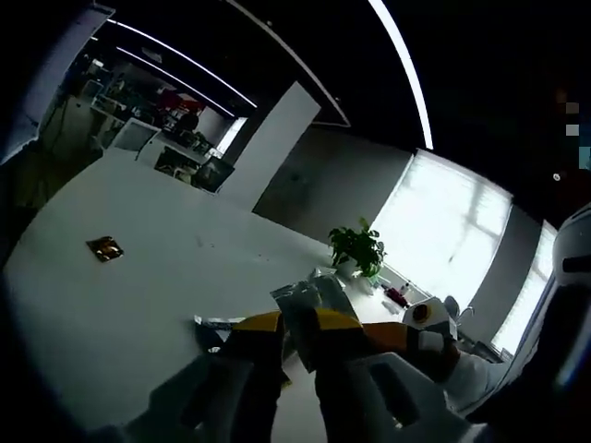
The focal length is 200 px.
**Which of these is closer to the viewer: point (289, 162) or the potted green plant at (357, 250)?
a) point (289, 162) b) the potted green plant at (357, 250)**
b

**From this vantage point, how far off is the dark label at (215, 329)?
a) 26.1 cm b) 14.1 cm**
a

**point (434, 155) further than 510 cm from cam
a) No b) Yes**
a

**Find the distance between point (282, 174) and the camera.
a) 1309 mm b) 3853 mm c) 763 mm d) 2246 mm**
b

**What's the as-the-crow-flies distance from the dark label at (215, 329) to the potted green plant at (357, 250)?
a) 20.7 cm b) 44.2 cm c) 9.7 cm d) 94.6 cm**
d

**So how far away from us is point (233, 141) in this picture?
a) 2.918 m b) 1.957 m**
a

